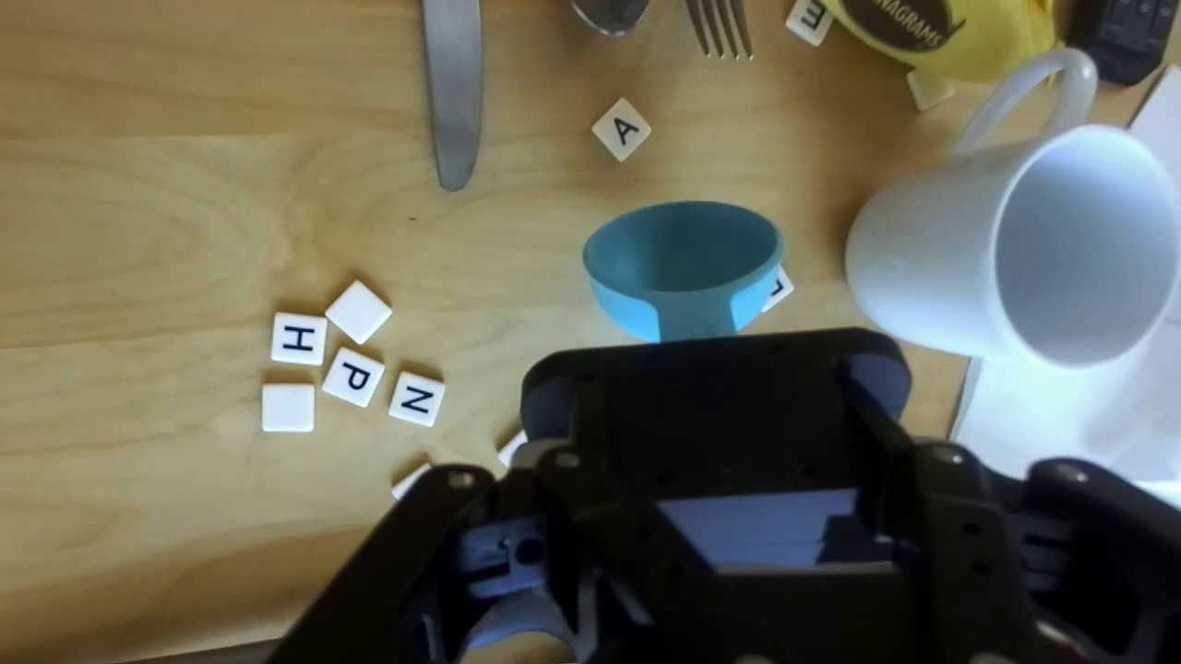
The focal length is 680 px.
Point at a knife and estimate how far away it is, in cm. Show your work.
Position in the image: (453, 33)
Opposite edges: (430, 96), (481, 92)
Size in pixels = √((481 - 430)² + (96 - 92)²) = 51 px
True size ≈ 2.0 cm
Depth = focal length × true size / size in pixels = 680 × 2.0 / 51 = 26.7 cm
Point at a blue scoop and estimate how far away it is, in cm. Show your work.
Position in the image: (683, 261)
Opposite edges: (590, 279), (781, 261)
Size in pixels = √((781 - 590)² + (279 - 261)²) = 192 px
True size ≈ 5.7 cm
Depth = focal length × true size / size in pixels = 680 × 5.7 / 192 = 20.2 cm
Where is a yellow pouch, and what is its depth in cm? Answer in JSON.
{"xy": [965, 40], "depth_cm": 28.0}
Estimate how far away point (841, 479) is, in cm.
13.3
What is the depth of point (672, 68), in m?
0.287
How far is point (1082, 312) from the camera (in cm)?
25.2
